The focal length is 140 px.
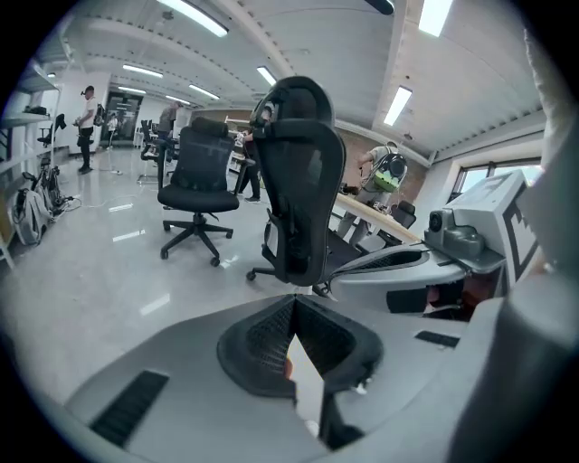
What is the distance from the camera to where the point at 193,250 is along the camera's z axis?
37.86 inches

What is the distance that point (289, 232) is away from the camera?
1.949 feet

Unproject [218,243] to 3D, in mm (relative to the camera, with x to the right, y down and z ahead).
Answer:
(-665, 126, 1157)

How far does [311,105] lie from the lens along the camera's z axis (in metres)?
0.283

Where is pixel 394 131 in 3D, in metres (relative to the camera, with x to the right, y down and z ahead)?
(2.667, -2.549, 2.575)

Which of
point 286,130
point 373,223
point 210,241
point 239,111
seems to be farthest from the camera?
point 239,111

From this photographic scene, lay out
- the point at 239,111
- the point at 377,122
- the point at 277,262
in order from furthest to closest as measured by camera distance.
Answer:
the point at 239,111 > the point at 377,122 > the point at 277,262

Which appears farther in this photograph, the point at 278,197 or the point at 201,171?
the point at 201,171

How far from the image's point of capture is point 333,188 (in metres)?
0.297

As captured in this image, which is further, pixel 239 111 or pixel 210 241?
pixel 239 111

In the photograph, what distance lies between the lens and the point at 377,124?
2.504 meters

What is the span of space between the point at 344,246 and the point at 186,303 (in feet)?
3.420

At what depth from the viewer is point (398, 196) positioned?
10.902 feet

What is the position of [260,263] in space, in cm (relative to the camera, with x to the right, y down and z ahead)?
(-27.5, 29.5, 115.9)

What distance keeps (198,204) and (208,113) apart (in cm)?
671.5

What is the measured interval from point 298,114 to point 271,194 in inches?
16.42

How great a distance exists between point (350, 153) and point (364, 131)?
71.1cm

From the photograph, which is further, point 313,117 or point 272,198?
point 272,198

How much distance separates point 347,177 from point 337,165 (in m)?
3.978

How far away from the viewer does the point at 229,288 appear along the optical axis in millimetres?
823

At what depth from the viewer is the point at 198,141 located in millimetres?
979

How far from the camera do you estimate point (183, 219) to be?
4.027 feet

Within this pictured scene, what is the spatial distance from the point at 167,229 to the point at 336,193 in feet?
4.559
